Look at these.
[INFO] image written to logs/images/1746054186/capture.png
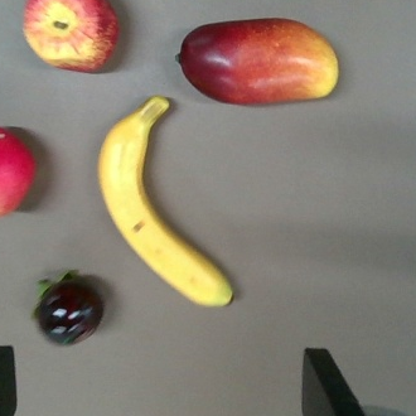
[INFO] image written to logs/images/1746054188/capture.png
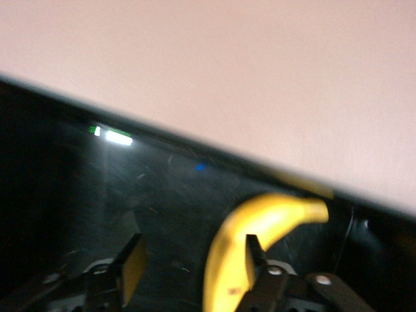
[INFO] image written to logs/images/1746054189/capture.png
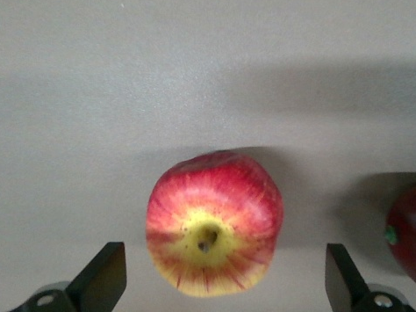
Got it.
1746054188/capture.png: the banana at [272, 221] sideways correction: 0.06 meters to the right
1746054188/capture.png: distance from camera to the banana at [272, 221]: 0.21 meters
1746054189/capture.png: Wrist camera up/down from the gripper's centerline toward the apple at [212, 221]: Up
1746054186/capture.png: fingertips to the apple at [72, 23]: 0.08 meters to the left / 0.17 meters up / 0.22 meters forward
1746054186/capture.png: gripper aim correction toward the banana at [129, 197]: 0.04 meters to the left / 0.03 meters up
